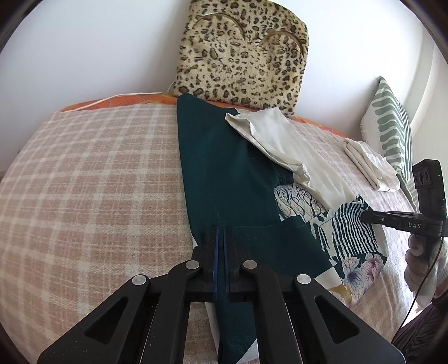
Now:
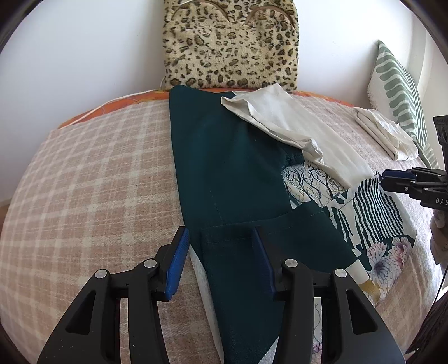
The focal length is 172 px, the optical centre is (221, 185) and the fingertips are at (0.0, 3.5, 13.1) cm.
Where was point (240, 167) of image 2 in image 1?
[239, 180]
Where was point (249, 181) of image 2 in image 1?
[246, 193]
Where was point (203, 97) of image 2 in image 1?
[209, 110]
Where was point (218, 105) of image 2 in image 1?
[223, 121]
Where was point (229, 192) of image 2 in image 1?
[228, 200]
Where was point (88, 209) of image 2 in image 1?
[94, 198]
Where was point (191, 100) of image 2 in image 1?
[198, 111]
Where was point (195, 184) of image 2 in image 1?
[200, 190]
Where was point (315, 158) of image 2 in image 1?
[303, 181]
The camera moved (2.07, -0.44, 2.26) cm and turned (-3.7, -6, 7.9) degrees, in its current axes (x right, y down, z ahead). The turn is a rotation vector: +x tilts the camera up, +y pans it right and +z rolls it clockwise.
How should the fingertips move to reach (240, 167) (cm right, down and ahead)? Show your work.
In image 1: (239, 180)
Lens distortion: small
Without the rotation = (239, 180) rotated by (3.7, 6, -7.9) degrees = (256, 165)
Parallax in x = 256 - 240 = 16 px
Pixels from centre = 256 - 221 = 35 px
Depth = (focal length * move right - pixels from centre * move ahead) / parallax = (172 * 2.07 - 35 * 2.26) / 16 = (356.04 - 79.1) / 16 = 276.94 / 16 = 17.3 cm
Right of the camera = (x - centre x) * depth / focal length = (240 - 221) * 17.3 / 172 = 1.9 cm
Down from the camera = (y - centre y) * depth / focal length = (167 - 185) * 17.3 / 172 = -1.8 cm
From the fingertips = (right, down, depth) - fingertips = (1.9, -1.8, 17.3) - (0.0, 3.5, 13.1) = (1.9, -5.3, 4.2) cm
Is that point where the fingertips would close? no
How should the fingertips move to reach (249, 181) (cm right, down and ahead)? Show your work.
In image 1: (246, 193)
Lens distortion: small
Without the rotation = (246, 193) rotated by (3.7, 6, -7.9) degrees = (265, 177)
Parallax in x = 265 - 249 = 16 px
Pixels from centre = 265 - 221 = 44 px
Depth = (focal length * move right - pixels from centre * move ahead) / parallax = (172 * 2.07 - 44 * 2.26) / 16 = (356.04 - 99.44) / 16 = 256.6 / 16 = 16.0 cm
Right of the camera = (x - centre x) * depth / focal length = (249 - 221) * 16.0 / 172 = 2.6 cm
Down from the camera = (y - centre y) * depth / focal length = (181 - 185) * 16.0 / 172 = -0.4 cm
From the fingertips = (right, down, depth) - fingertips = (2.6, -0.4, 16.0) - (0.0, 3.5, 13.1) = (2.6, -3.9, 2.9) cm
Is that point where the fingertips would close? no
